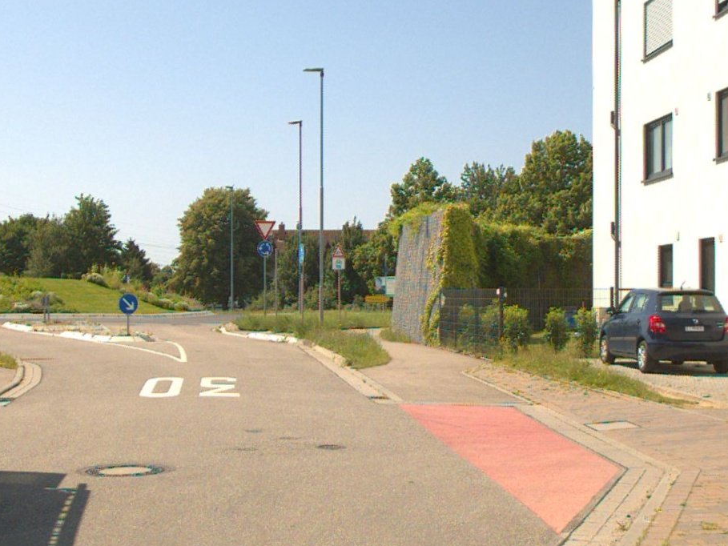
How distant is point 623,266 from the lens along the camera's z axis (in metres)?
33.7

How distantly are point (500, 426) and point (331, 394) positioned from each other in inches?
184

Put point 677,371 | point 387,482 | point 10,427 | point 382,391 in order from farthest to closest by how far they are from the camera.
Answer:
1. point 677,371
2. point 382,391
3. point 10,427
4. point 387,482

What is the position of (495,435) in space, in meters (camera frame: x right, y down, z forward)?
(1.45, 1.71, 14.36)

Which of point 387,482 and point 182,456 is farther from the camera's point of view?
point 182,456

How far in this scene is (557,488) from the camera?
1034 centimetres

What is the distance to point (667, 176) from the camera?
30.1 m

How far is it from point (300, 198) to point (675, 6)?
91.1 ft

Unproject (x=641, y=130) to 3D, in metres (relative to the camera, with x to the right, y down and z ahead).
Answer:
(6.85, -3.37, 32.14)

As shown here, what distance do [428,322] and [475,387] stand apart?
646 inches

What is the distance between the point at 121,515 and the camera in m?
8.56

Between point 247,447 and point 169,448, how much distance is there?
2.46 feet

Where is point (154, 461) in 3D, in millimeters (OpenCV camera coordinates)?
(-1837, 1583, 11317)

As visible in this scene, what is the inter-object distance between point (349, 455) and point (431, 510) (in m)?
3.02

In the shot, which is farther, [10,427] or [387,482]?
[10,427]

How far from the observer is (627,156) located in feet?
110

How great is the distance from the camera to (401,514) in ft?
29.6

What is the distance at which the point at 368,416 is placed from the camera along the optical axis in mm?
15997

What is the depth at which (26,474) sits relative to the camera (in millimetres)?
10585

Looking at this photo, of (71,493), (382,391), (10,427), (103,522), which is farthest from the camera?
(382,391)

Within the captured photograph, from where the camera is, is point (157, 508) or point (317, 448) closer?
point (157, 508)

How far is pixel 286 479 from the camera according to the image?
10404mm

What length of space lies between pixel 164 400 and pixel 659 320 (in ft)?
32.3
